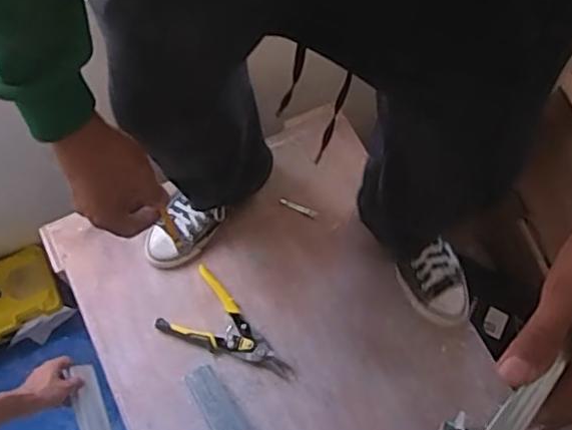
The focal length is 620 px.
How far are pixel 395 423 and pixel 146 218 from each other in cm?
60.7

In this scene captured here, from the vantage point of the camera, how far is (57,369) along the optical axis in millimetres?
1000

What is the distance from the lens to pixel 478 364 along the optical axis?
1.049m

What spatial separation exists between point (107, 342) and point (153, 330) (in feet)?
0.272

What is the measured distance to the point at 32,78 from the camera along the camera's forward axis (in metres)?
0.432

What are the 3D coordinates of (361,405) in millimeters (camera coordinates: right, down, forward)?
(122, 314, 1034)

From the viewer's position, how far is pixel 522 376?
0.389 meters

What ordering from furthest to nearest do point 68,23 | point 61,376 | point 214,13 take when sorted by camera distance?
point 61,376
point 214,13
point 68,23

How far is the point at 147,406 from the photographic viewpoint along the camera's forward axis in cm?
102.0

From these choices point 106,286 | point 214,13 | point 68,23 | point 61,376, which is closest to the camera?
point 68,23

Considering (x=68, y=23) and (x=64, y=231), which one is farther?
(x=64, y=231)

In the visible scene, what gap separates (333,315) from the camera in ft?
3.601

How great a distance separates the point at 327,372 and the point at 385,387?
3.88 inches

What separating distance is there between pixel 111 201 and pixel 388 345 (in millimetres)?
671

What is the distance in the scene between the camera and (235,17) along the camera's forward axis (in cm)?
61.6

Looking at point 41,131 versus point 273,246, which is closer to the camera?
point 41,131

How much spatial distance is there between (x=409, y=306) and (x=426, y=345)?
71 millimetres

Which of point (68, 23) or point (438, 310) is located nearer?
point (68, 23)

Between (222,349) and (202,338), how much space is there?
0.039 meters

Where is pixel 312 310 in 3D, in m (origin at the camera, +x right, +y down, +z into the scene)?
(0.044, 0.168, 1.098)

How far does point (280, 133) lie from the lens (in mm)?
1218

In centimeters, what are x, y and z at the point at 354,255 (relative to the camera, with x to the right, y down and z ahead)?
(12.2, 7.3, 113.1)

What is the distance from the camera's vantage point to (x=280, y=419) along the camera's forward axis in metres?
1.029
